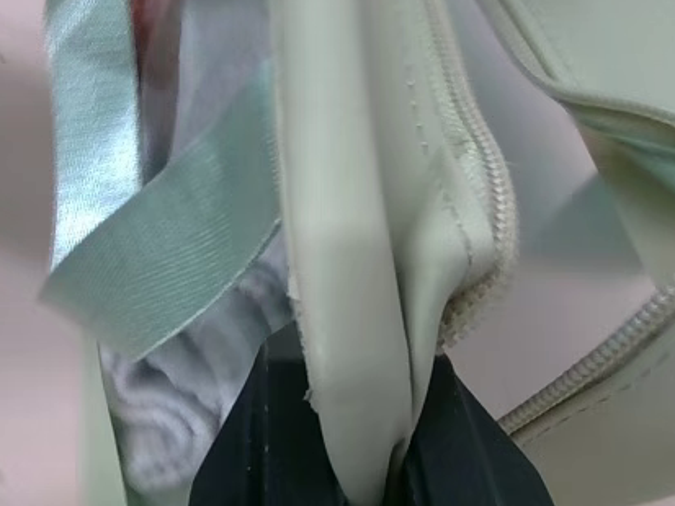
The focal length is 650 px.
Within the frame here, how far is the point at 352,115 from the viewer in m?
0.070

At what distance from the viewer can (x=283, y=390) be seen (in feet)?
0.223

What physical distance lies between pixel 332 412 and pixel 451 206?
1.16 inches

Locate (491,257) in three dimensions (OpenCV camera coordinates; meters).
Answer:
(0.017, 0.000, 0.075)

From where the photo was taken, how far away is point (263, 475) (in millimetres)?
60

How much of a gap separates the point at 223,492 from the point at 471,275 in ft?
0.118

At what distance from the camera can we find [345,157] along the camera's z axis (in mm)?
68

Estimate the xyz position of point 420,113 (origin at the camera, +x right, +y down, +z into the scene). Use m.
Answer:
(0.010, -0.018, 0.084)

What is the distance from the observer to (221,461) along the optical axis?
6.3cm

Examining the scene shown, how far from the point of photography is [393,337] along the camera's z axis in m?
0.066

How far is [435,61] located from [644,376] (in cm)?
4.9

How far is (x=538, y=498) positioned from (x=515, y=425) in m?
0.024

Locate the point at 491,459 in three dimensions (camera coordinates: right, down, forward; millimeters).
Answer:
(15, 20, 64)

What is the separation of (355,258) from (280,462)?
0.069 ft

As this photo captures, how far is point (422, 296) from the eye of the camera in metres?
0.072

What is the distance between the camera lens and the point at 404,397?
6.5cm

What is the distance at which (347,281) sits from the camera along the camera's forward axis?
6.4 centimetres
